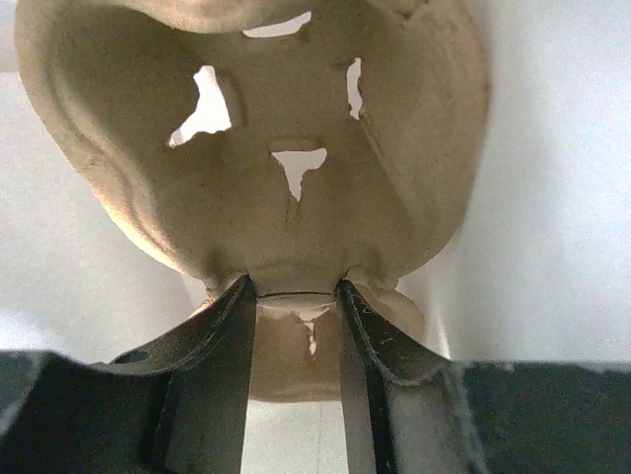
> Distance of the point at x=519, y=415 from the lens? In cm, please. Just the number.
3.1
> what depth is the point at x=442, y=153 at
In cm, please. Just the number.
11.4
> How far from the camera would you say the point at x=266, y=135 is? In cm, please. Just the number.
13.6
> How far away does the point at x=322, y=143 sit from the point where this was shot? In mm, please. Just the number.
138
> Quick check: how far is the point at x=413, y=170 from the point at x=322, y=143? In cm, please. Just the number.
3.5
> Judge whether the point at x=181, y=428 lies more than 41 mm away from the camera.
Yes.
